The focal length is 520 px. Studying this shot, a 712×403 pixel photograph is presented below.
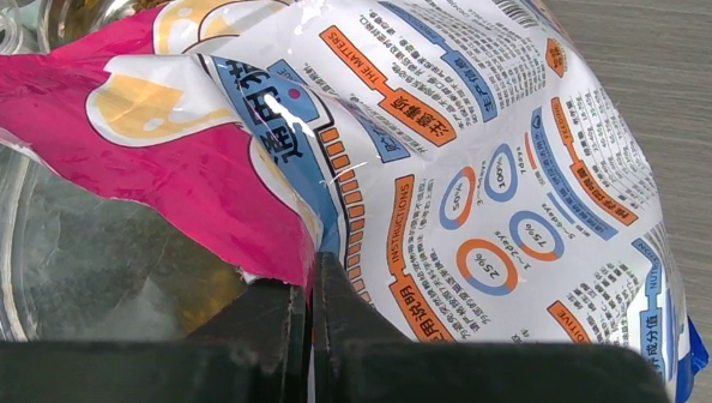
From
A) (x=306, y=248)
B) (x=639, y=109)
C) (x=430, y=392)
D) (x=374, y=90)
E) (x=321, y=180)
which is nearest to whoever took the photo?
(x=430, y=392)

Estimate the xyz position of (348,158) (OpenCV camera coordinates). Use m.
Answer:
(-0.002, -0.012, 0.148)

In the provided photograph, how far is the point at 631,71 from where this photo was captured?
1.331 feet

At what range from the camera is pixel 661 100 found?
1.321 ft

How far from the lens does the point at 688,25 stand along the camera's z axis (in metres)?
0.41

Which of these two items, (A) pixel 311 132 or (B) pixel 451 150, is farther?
(B) pixel 451 150

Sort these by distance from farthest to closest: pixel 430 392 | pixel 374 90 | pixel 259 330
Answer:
pixel 374 90 → pixel 259 330 → pixel 430 392

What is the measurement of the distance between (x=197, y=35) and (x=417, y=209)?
0.09 meters

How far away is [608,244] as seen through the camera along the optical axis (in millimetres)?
195

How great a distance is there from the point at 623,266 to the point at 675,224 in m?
0.24

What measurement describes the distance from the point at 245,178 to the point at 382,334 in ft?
0.19

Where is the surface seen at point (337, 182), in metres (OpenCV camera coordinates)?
(-0.005, -0.005, 0.146)

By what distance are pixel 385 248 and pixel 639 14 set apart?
36.1cm

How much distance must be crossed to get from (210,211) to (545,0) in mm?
382

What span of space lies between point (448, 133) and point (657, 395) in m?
0.14

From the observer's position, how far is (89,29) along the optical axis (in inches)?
16.14

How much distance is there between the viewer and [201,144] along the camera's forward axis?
0.417ft

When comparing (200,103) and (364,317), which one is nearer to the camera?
(364,317)

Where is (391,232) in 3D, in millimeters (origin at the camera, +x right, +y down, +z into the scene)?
(10, 9, 159)

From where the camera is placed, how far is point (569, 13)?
412mm

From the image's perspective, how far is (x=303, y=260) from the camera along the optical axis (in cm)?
12.0

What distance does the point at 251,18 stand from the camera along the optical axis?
170mm

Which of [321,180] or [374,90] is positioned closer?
[321,180]
